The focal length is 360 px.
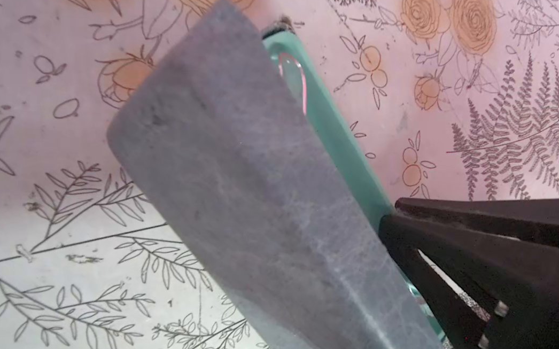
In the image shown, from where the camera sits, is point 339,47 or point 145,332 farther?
point 339,47

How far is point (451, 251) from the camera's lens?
0.124 meters

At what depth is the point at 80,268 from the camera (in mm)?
142

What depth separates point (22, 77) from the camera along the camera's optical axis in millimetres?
137

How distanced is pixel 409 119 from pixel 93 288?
0.153 m

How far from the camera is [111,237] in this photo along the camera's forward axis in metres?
0.145

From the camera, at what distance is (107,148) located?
0.144 meters

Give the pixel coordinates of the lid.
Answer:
[255,204]

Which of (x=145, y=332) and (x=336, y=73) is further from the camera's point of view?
(x=336, y=73)

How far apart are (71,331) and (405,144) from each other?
15.7 centimetres

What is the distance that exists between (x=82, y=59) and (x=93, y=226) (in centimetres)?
5.4

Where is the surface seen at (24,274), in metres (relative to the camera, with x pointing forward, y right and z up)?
(0.138, -0.080, -0.031)

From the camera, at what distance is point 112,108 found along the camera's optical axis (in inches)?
5.67

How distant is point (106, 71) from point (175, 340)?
0.097 m

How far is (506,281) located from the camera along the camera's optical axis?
0.355ft

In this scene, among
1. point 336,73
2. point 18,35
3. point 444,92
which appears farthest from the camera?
point 444,92

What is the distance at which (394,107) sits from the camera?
0.179m

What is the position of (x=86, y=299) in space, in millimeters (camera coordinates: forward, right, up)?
(143, -65, -41)
